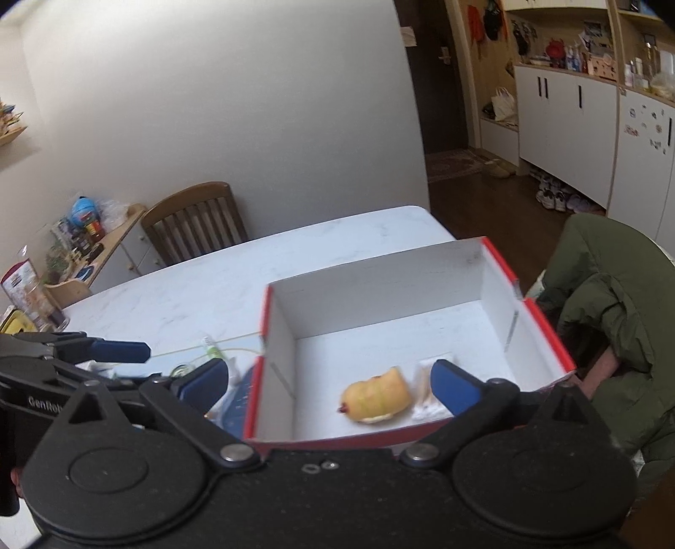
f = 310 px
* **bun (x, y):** 376,399
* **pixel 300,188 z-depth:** 4.3 ft
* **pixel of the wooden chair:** 194,219
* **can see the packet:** true
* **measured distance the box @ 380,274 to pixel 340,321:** 0.3 ft
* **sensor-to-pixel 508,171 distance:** 7.2 ft
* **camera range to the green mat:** not in this picture
